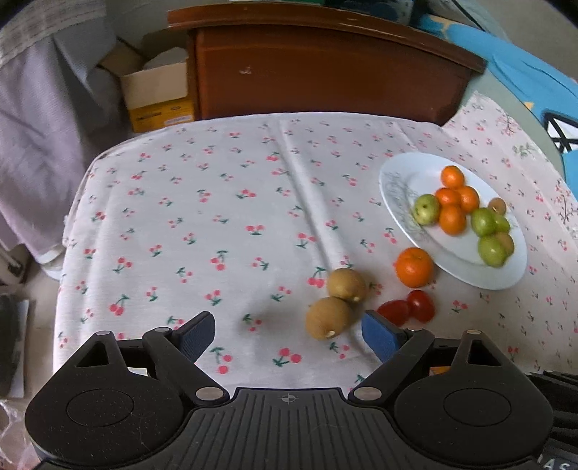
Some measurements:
If the left half of the photo were blacked out, could you still see the part of the plate located at [410, 175]?
yes

If x were measured rightward from the left edge, which of the plate located at [410, 175] and the image centre would have the higher x, the centre or the object?
the object

